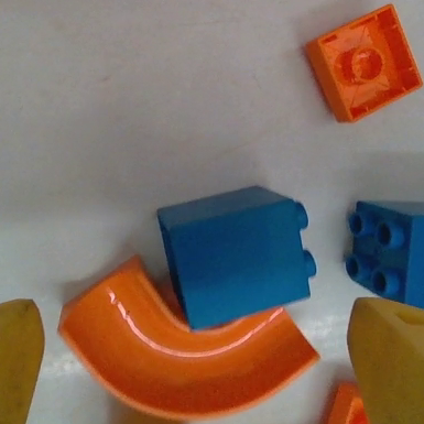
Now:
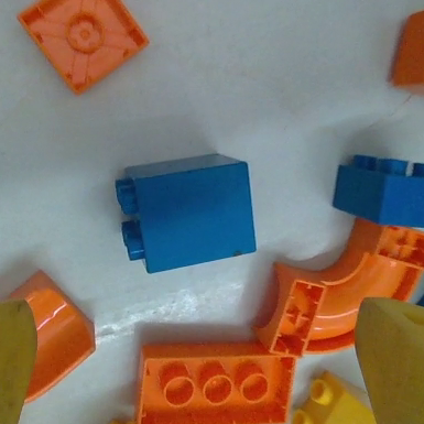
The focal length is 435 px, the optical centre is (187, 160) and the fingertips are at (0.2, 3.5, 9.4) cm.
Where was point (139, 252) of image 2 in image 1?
[396, 289]
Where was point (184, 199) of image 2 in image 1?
out of view
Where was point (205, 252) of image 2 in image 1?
out of view
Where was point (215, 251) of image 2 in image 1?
out of view
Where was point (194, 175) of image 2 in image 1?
out of view
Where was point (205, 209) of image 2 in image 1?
out of view
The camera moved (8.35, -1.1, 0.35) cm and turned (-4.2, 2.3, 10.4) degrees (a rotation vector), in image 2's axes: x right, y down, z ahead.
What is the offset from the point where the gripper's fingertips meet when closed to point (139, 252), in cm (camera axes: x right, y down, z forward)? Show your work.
Same point in image 1: (396, 289)
Lens distortion: small
Corrected for the turn = (396, 289) rotated by (4.2, -2.3, -10.4) degrees = (388, 216)
Shift in x = 388 - 139 = 249 px
Pixels from centre = 388 - 187 = 201 px
Depth = (focal length × move right - pixels from centre × move ahead) / shift = (435 × 8.35 - 201 × 0.35) / 249 = (3632.25 - 70.35) / 249 = 3561.9 / 249 = 14.3 cm
Right of the camera = (x - centre x) × depth / focal length = (139 - 187) × 14.3 / 435 = -1.6 cm
Down from the camera = (y - centre y) × depth / focal length = (252 - 160) × 14.3 / 435 = 3.0 cm
Offset = (right, down, depth) - fingertips = (-1.6, 3.0, 14.3) - (0.2, 3.5, 9.4) = (-1.8, -0.5, 4.9) cm
Between the fingers? no
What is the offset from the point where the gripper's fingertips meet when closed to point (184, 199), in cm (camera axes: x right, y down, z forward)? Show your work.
Same point in image 1: out of view, so can't triangulate
Depth ≈ 14.1 cm
Right of the camera = (x - centre x) × depth / focal length = (184 - 187) × 14.1 / 435 = -0.1 cm
Down from the camera = (y - centre y) × depth / focal length = (199 - 160) × 14.1 / 435 = 1.3 cm
Offset = (right, down, depth) - fingertips = (-0.1, 1.3, 14.1) - (0.2, 3.5, 9.4) = (-0.3, -2.2, 4.7) cm
Between the fingers? no
